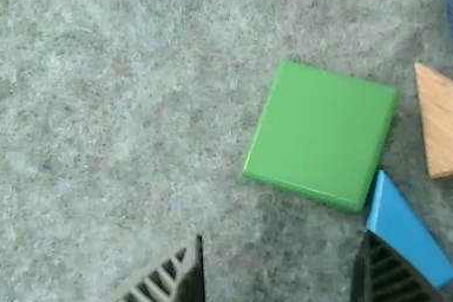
Could you tell me the width of the green square located at (323,125), in cm? A rough figure will do. Just the number.
3
Estimate depth: the green square located at (323,125). (Unit: cm) A rough figure will do. Just the number.
14
